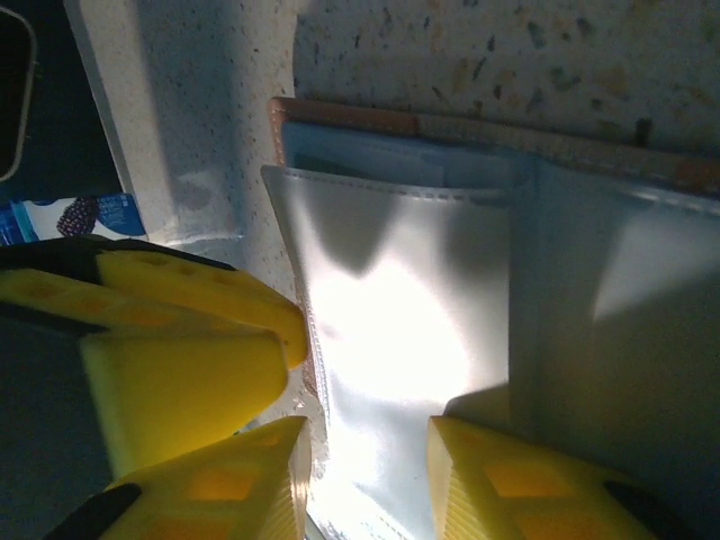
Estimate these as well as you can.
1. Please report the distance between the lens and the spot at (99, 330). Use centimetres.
Around 7.8 cm
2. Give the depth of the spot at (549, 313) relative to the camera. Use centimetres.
Around 6.9 cm
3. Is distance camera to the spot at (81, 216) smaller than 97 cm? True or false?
True
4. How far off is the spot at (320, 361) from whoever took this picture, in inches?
Around 5.0 in
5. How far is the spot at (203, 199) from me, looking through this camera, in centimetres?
Around 23.2 cm
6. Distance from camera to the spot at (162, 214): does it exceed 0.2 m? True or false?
True
